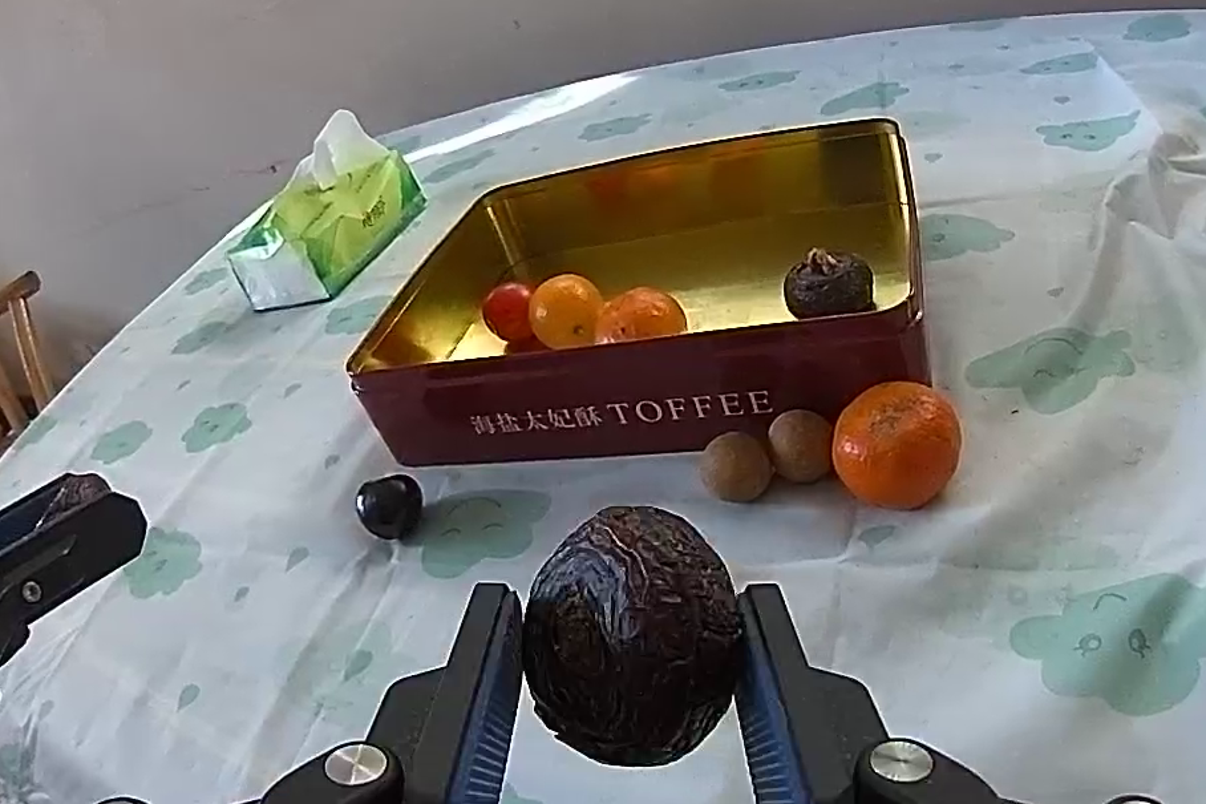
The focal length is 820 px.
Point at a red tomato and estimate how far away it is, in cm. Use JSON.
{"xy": [508, 303], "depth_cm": 39.4}
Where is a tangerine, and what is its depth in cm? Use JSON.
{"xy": [898, 435], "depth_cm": 23.7}
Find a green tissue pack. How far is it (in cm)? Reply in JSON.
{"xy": [352, 194], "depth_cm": 56.4}
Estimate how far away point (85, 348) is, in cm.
184.4
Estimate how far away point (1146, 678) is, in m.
0.173
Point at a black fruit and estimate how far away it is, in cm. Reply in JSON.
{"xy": [632, 621], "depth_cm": 10.2}
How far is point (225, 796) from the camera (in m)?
0.236
